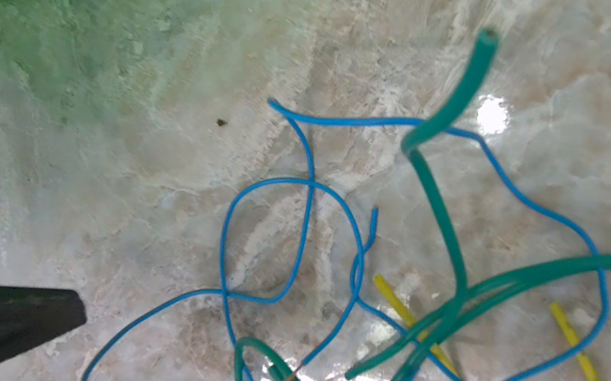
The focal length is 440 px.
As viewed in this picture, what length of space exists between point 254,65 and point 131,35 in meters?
0.06

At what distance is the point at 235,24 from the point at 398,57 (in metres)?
0.07

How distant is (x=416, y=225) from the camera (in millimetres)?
146

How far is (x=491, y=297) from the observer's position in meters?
0.13

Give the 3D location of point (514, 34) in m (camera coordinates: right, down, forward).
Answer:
(0.066, -0.046, 0.128)

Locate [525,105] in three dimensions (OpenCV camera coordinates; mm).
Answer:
(69, -25, 127)

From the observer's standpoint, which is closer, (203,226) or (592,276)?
(592,276)

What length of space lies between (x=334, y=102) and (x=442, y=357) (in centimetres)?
9.2

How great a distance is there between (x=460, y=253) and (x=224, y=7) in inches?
4.97

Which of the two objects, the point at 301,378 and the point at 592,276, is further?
the point at 301,378

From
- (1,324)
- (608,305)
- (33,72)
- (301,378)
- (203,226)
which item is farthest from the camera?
(33,72)

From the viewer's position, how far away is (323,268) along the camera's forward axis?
16.4 centimetres

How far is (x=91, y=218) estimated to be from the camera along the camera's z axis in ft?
0.73

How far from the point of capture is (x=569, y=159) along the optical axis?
0.398 ft

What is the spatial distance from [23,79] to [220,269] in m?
0.14

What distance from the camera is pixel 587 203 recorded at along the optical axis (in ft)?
0.39

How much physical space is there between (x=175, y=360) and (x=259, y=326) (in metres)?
0.05

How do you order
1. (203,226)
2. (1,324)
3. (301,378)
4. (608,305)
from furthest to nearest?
(203,226), (301,378), (1,324), (608,305)

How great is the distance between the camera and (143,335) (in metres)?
0.21

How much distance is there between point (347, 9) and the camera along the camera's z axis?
15.6 centimetres

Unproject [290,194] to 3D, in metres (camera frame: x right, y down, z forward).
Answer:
(-0.004, 0.001, 0.170)

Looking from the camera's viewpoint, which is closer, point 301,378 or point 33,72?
point 301,378

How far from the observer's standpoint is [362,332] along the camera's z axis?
0.516 feet
